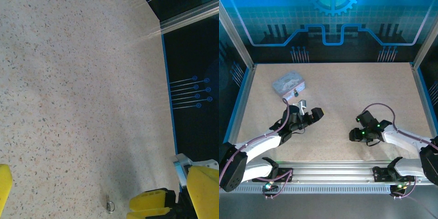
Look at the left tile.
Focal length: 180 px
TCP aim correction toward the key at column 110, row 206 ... Right by 0.021 m, then down by 0.205 m.
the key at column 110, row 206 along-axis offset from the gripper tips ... 0.121 m.
